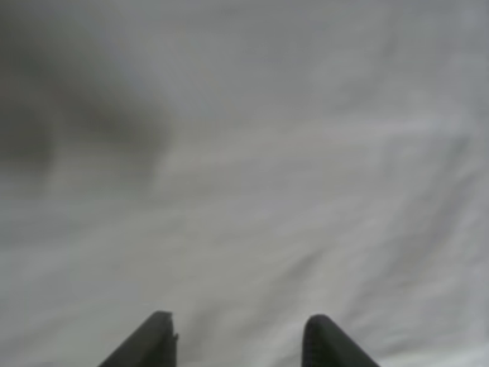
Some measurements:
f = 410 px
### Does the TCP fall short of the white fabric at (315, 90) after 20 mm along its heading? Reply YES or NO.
YES

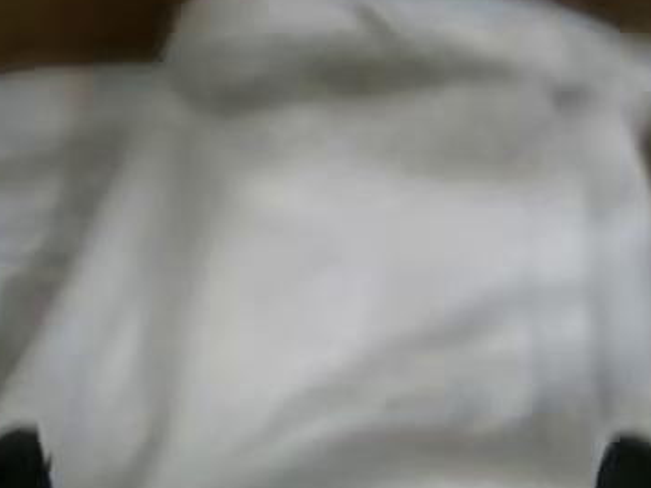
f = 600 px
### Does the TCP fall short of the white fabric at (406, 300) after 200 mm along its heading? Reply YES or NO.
NO

